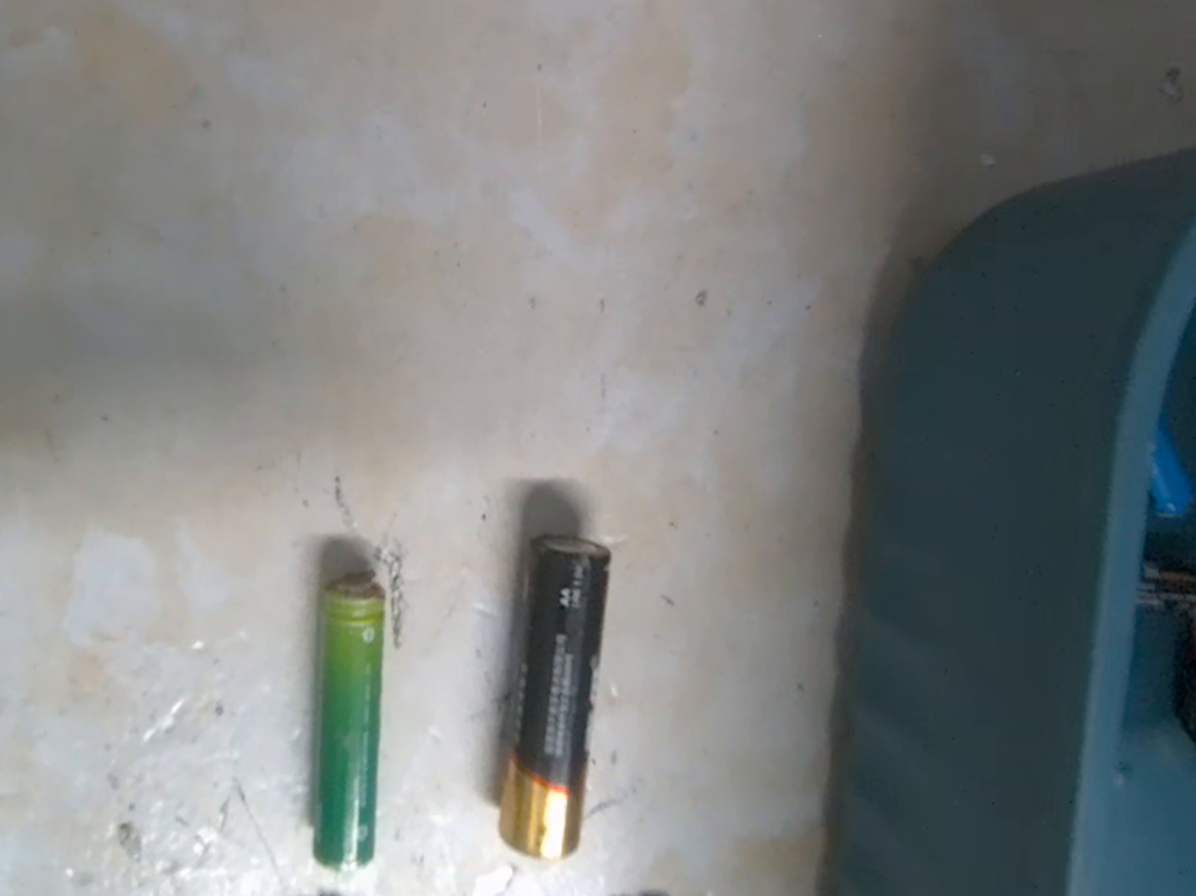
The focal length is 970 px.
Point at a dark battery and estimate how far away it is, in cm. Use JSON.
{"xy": [569, 569], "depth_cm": 15.7}
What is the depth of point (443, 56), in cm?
15.6
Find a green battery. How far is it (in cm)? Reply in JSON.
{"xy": [348, 738], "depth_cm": 15.4}
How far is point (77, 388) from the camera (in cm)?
14.7
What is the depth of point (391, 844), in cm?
16.7
